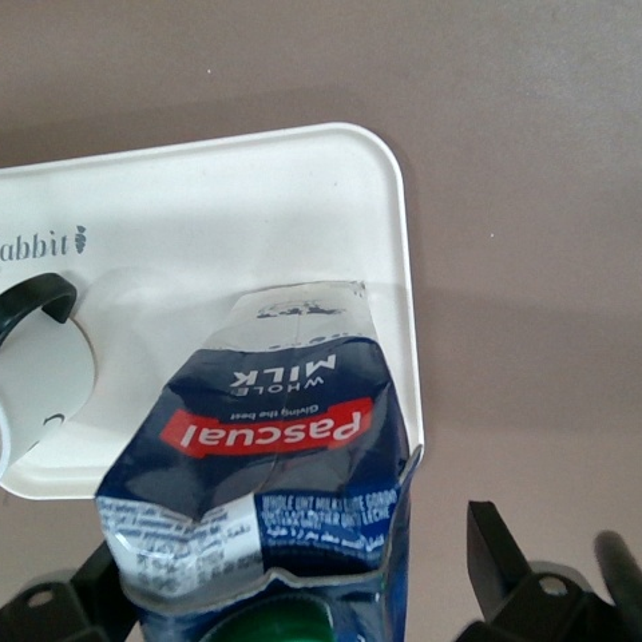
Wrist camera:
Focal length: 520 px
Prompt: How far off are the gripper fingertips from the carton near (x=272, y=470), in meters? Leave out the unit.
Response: 0.059

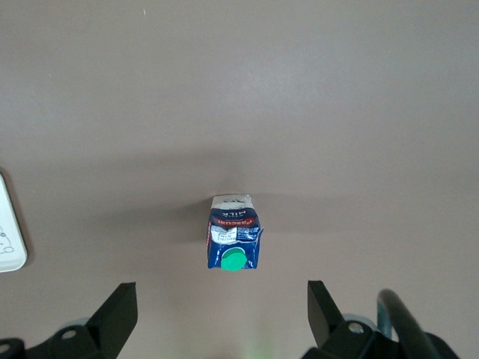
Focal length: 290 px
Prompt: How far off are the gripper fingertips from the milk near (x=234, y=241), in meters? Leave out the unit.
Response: 0.217

